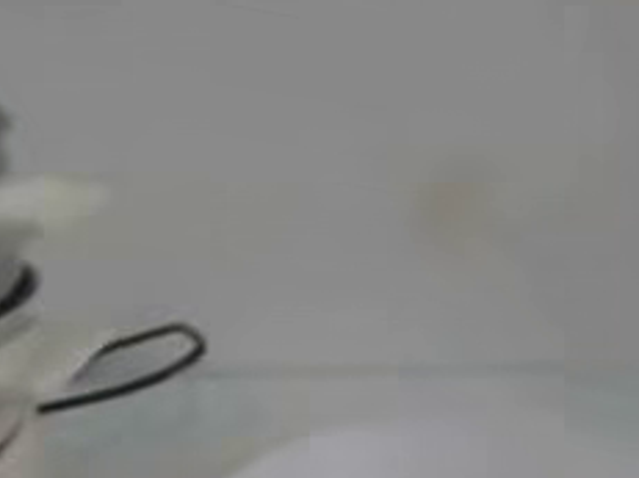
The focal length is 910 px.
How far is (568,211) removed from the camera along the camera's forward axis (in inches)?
27.39

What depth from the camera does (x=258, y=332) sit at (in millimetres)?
723

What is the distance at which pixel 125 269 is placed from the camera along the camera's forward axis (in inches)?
28.23

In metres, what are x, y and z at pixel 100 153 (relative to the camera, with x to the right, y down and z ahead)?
(-0.159, -0.061, 0.701)

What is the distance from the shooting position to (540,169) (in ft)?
2.264

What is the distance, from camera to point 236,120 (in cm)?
69.1

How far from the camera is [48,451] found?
595 millimetres

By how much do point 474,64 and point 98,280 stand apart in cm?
32.7

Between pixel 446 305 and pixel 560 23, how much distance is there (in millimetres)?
224

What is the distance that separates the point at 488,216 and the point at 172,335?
26.4cm

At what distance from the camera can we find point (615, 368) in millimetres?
716

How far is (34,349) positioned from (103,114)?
1.125ft

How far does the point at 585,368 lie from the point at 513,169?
17.1 centimetres

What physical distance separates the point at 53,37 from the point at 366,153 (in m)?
0.236

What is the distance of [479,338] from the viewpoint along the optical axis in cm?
72.0

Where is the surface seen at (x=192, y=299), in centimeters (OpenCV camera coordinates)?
(-9.7, 4.9, 72.0)

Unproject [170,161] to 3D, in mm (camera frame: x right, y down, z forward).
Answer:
(-109, -55, 700)

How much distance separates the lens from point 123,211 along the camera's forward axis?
27.88 inches
